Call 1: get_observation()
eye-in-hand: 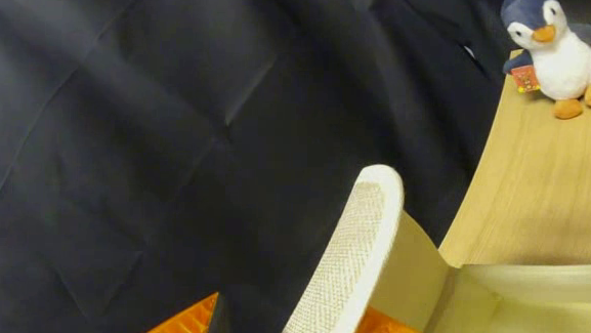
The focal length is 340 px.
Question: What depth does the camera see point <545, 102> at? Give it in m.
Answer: Close to 0.457 metres.

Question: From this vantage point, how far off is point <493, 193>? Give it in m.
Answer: 0.476 metres, roughly.

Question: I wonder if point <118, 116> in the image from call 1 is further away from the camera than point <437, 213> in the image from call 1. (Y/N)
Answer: N.

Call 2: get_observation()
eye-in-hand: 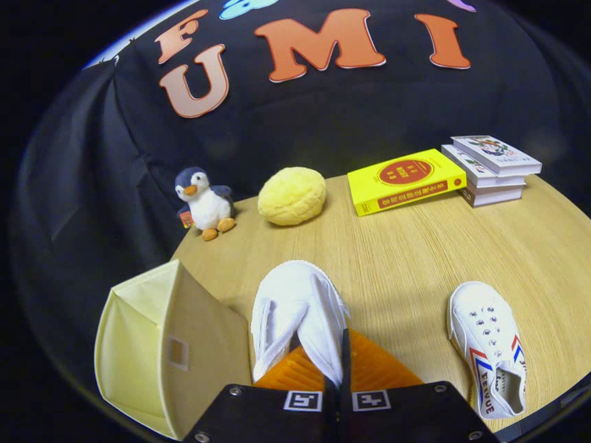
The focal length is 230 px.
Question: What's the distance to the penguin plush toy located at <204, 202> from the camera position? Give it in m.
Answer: Estimated at 0.599 metres.

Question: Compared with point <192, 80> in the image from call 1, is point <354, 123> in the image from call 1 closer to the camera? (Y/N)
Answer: N.

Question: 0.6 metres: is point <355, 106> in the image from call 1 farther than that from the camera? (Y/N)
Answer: Y.

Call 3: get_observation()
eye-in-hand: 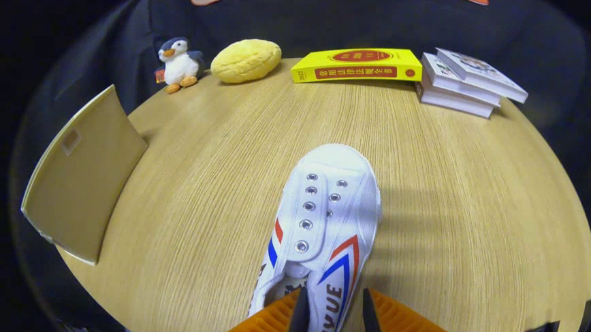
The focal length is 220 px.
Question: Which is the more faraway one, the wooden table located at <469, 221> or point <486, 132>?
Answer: It would be point <486, 132>.

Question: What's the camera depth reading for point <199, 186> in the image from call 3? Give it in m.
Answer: The depth is 0.279 metres.

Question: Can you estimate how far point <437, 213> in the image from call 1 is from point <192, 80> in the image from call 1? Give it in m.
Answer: My estimate is 0.836 metres.

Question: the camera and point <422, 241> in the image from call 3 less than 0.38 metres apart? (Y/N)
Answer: Y.

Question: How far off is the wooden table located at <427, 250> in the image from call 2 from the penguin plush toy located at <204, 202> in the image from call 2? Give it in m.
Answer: Looks like 0.560 metres.

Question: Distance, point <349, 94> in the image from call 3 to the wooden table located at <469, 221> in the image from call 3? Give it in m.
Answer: I'd say 0.320 metres.

